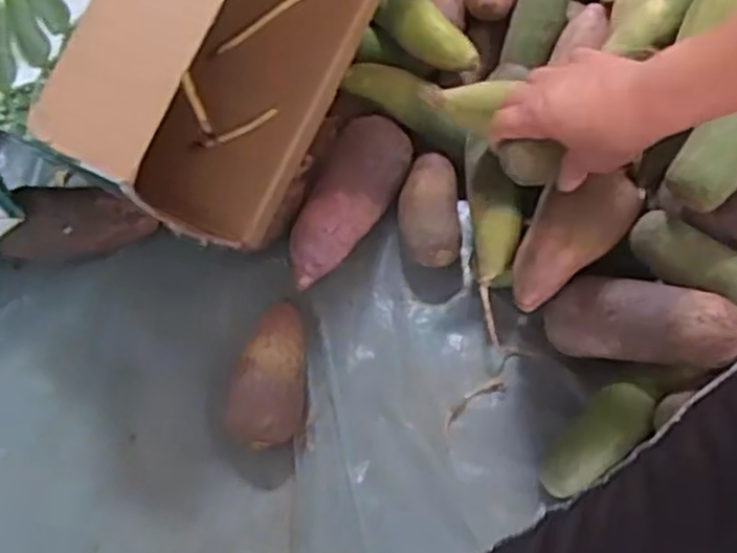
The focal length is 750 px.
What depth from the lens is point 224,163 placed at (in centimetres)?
65.5

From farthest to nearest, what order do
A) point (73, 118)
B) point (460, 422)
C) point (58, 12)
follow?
point (460, 422) → point (58, 12) → point (73, 118)

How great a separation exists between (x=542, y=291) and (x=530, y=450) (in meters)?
0.144

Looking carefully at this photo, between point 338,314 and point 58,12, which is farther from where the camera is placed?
point 338,314

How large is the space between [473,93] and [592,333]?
0.228 metres

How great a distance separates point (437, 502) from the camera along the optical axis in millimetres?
648

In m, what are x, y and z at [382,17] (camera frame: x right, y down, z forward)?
(0.015, -0.267, 0.777)

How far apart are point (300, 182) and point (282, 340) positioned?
0.555 feet

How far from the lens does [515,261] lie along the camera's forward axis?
662 mm

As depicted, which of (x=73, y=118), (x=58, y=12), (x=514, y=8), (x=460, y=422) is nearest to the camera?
(x=73, y=118)

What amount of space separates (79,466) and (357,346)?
0.895ft

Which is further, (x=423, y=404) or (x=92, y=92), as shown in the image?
(x=423, y=404)

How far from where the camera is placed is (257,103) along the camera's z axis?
694 mm

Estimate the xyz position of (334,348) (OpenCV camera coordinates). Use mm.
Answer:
(-32, 68, 715)

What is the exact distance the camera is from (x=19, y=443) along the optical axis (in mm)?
697

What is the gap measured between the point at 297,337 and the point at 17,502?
11.21 inches

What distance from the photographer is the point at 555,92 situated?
49.5 centimetres

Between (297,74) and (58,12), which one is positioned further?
(297,74)

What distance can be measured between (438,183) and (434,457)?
26.3 centimetres

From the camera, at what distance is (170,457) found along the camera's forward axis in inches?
27.12

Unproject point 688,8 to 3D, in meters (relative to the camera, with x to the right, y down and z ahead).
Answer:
(0.282, -0.236, 0.660)

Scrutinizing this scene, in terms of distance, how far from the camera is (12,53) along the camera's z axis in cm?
61.9

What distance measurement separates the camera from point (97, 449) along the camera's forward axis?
2.282 feet
